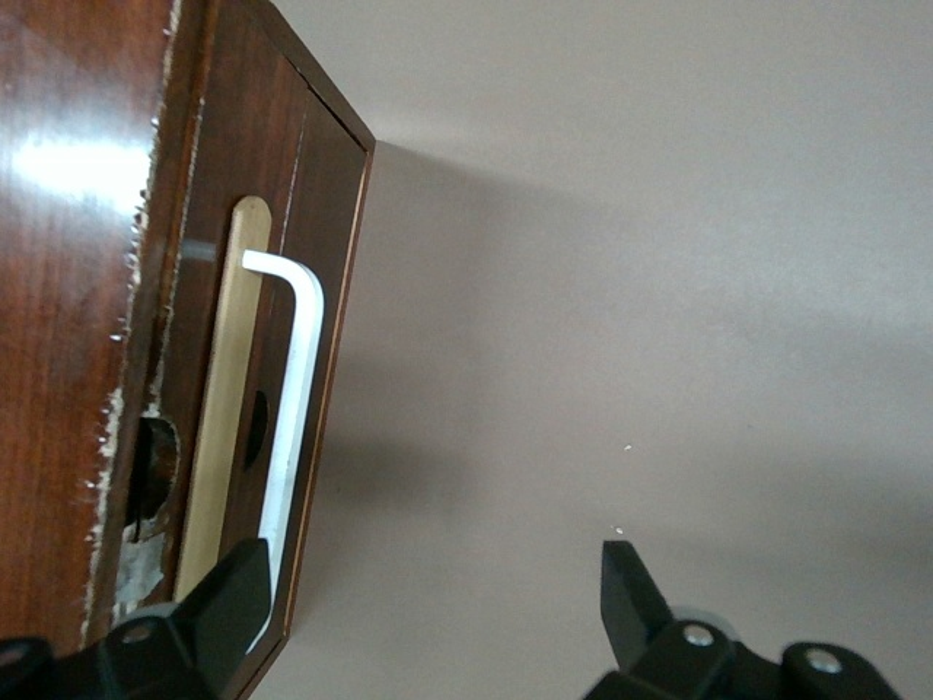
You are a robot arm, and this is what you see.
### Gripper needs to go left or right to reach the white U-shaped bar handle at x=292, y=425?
left

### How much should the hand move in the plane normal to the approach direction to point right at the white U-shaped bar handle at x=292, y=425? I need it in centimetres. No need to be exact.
6 to the left; 3 up

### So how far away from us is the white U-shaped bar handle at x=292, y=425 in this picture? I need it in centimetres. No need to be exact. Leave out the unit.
22

